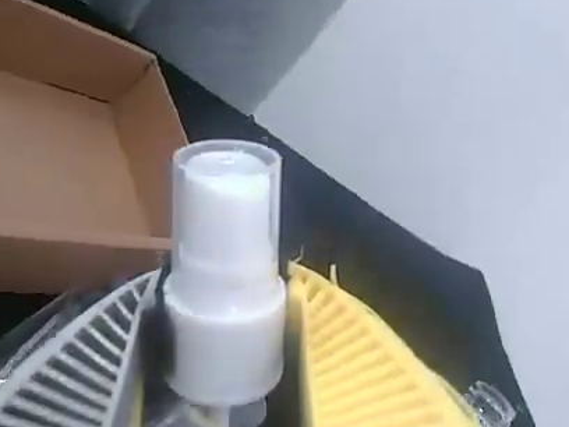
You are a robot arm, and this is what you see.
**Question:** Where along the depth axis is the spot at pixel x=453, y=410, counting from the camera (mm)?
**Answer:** Approx. 89 mm.

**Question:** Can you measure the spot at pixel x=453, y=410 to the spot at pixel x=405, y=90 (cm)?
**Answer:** Approx. 82.0 cm.

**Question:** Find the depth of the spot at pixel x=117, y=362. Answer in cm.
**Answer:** Approx. 9.7 cm.

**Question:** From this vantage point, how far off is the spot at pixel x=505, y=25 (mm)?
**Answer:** Approx. 817 mm.

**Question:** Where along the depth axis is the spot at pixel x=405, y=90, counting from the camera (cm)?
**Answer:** Approx. 87.2 cm.

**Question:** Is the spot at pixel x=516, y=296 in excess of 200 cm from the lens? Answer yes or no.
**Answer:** No.

